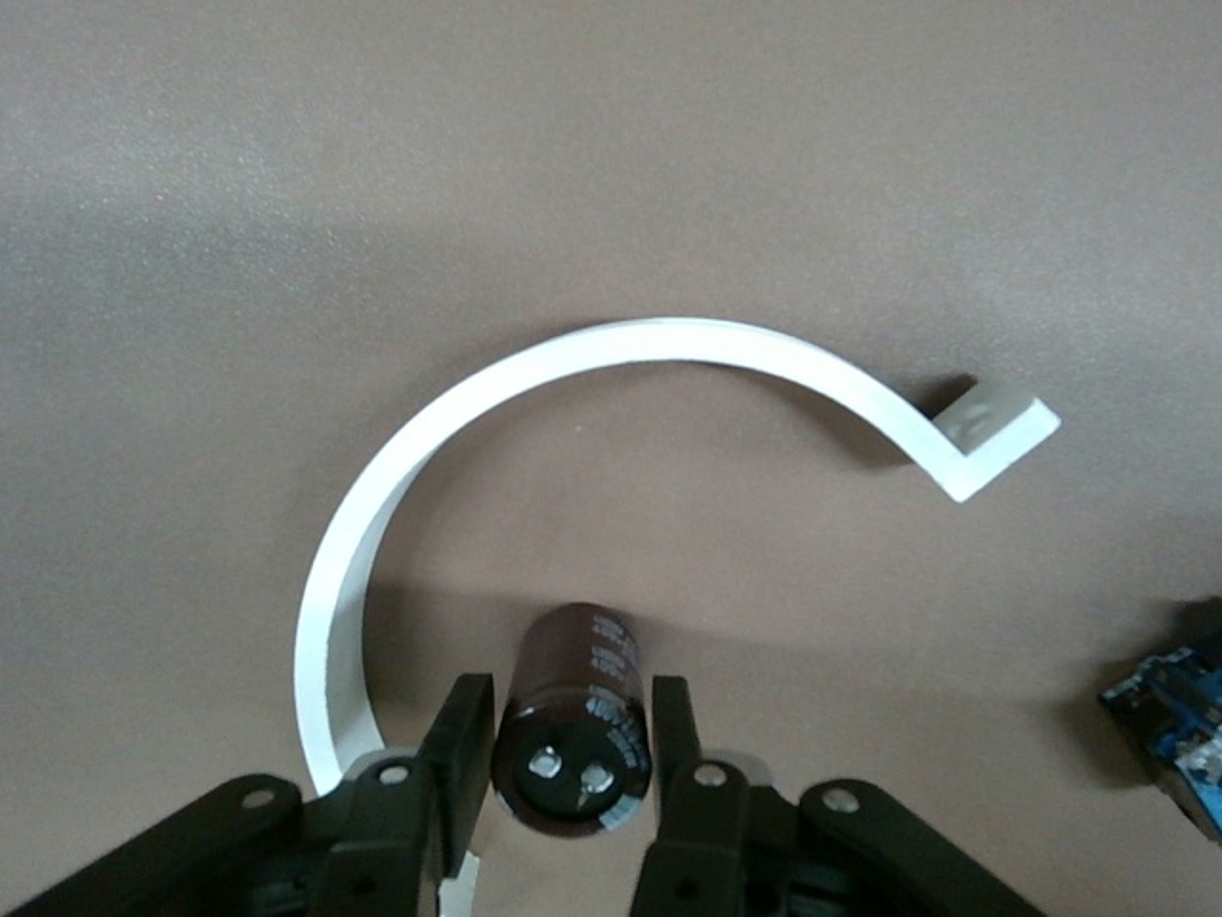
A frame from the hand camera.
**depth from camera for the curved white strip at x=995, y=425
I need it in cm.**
The curved white strip at x=995, y=425 sits about 14.5 cm away.

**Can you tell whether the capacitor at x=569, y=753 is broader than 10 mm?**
Yes

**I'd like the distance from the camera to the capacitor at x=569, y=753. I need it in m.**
Its depth is about 0.137 m.

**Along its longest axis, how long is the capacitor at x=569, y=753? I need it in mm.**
Probably 50 mm.

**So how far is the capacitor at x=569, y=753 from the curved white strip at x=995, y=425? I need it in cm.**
~10.4 cm

